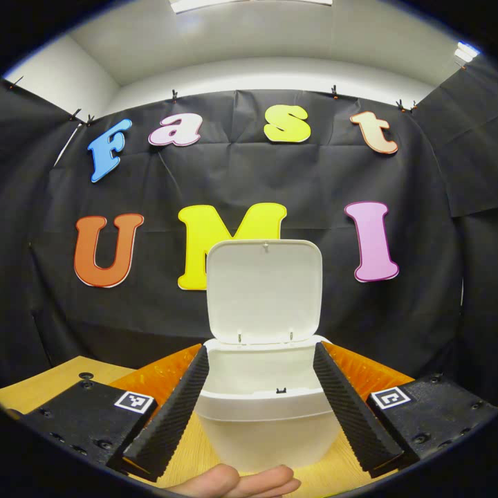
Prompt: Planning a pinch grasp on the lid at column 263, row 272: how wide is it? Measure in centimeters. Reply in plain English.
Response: Close to 16.7 cm.

